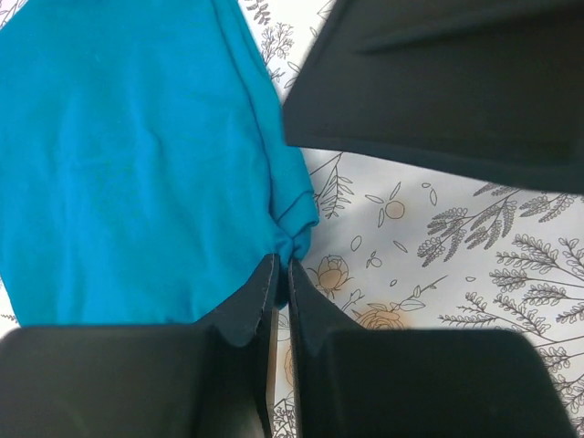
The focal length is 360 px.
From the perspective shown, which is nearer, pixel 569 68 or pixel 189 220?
pixel 569 68

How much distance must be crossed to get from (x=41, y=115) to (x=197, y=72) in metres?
0.097

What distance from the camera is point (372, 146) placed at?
0.272ft

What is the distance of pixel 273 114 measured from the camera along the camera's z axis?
0.579 ft

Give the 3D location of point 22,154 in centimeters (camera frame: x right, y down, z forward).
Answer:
(-15.6, -4.0, 21.0)

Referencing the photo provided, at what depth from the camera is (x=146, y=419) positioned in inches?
1.15

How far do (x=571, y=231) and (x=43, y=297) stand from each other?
0.918 feet

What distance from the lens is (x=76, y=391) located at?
3.0 centimetres

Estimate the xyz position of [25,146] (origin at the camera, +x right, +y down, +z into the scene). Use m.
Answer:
(-0.154, -0.045, 0.209)

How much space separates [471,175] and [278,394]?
0.611ft

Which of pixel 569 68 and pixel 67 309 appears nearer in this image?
pixel 569 68

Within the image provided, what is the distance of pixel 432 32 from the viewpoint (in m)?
0.064

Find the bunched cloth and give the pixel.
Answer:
(281, 266)

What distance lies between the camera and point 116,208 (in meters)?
0.191

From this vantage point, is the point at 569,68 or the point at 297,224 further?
the point at 297,224

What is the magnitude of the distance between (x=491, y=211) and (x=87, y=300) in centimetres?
21.5

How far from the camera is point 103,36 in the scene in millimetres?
192

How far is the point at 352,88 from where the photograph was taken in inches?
3.32
